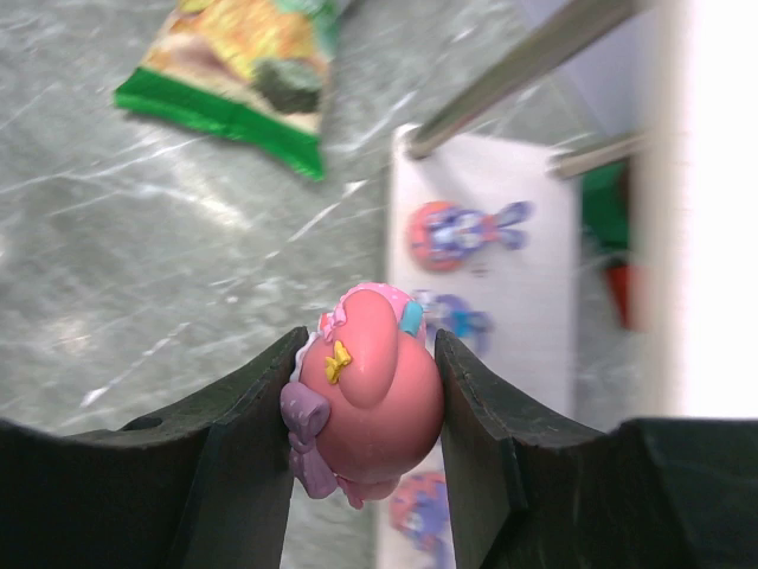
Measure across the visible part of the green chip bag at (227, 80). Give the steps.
Real span: about 15.4 cm
Opposite edges: (136, 71), (327, 90)
Span in the image = sqrt((327 - 136)^2 + (90 - 71)^2) = 192 px
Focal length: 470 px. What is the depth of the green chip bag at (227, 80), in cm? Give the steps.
Distance from the camera = focal length * real span / span in the image = 470 * 15.4 / 192 = 37.7 cm
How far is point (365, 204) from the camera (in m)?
0.476
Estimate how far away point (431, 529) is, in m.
0.366
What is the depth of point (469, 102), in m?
0.313
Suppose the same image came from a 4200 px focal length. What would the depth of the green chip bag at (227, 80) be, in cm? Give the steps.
Distance from the camera = focal length * real span / span in the image = 4200 * 15.4 / 192 = 336.9 cm
